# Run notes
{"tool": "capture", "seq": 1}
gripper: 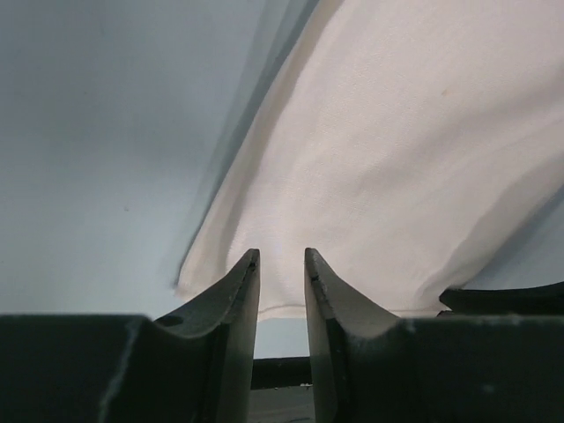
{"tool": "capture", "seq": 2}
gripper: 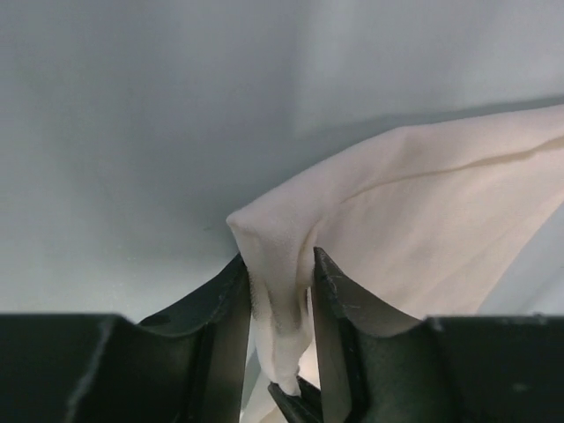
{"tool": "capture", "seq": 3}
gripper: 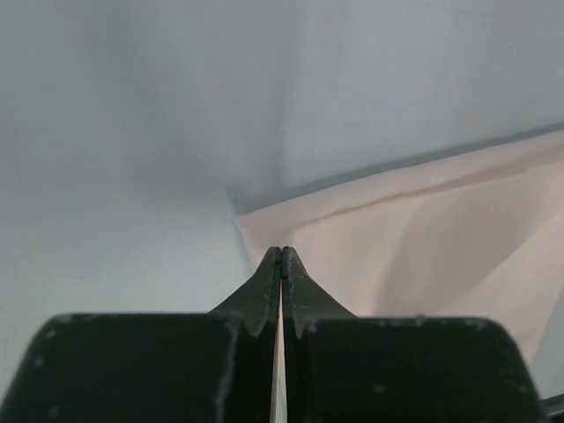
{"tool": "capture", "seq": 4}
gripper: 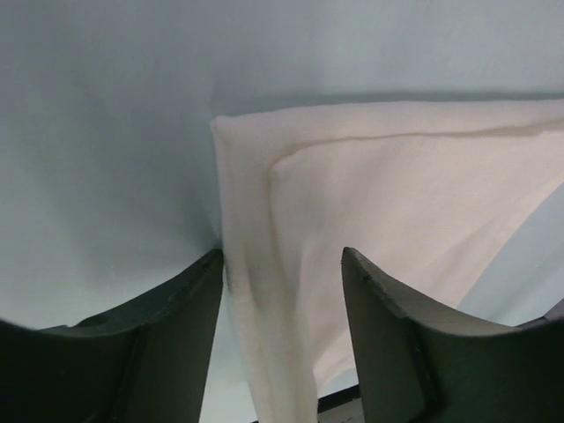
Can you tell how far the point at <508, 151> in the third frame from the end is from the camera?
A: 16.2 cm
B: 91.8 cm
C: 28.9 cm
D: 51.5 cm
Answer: A
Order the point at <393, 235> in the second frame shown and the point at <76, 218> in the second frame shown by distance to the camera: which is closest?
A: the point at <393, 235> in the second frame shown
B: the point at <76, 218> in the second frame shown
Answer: B
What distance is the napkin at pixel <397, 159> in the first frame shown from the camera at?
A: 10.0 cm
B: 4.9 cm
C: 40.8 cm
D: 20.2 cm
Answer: D
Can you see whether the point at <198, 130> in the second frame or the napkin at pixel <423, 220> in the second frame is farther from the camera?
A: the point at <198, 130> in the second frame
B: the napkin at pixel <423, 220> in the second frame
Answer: B
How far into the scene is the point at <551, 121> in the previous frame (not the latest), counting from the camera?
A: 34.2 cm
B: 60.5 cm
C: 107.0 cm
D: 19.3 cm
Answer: D
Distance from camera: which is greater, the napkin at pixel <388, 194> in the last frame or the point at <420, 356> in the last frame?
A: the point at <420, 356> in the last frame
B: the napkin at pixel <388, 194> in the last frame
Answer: B
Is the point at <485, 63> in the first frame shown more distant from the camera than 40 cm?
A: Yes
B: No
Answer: B
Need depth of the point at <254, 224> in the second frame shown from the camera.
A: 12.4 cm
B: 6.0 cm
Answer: A
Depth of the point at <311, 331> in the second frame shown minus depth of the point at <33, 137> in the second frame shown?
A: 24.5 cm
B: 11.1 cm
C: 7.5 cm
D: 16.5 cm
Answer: C
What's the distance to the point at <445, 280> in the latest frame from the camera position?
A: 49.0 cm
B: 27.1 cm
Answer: B
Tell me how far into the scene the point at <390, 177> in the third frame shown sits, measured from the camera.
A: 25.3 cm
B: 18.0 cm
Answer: B
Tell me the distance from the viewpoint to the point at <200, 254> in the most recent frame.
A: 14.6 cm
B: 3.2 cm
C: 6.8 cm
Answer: A
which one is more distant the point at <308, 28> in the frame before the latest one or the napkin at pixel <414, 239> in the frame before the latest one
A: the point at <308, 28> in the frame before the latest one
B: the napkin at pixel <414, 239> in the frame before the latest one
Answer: B
